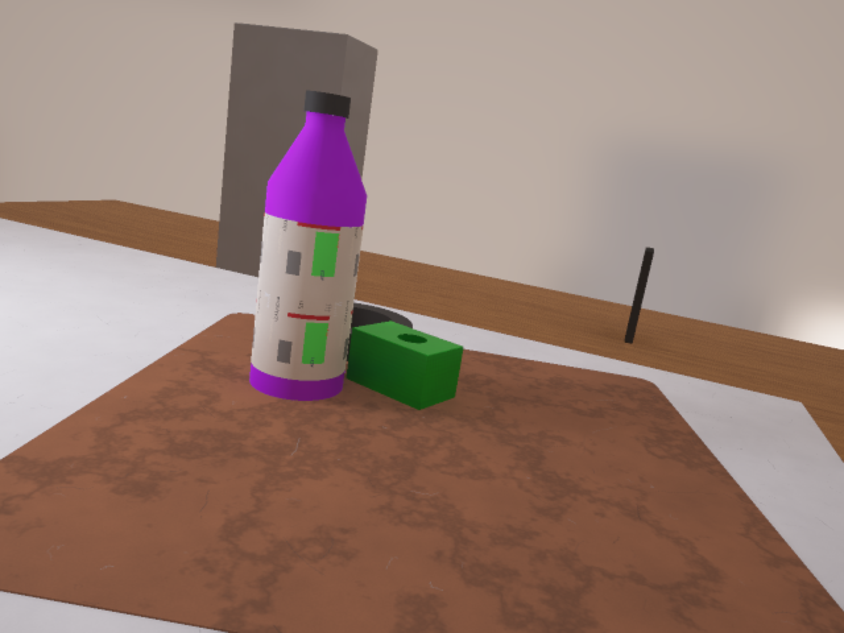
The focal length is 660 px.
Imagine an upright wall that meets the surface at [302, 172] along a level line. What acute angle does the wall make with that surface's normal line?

63 deg

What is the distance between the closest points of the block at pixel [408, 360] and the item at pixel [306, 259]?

0.007 m

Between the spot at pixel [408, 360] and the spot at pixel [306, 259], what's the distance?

0.104 m

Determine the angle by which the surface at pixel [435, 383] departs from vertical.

0 deg

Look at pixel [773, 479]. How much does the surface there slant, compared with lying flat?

0 deg

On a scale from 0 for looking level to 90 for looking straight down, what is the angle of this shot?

14 deg

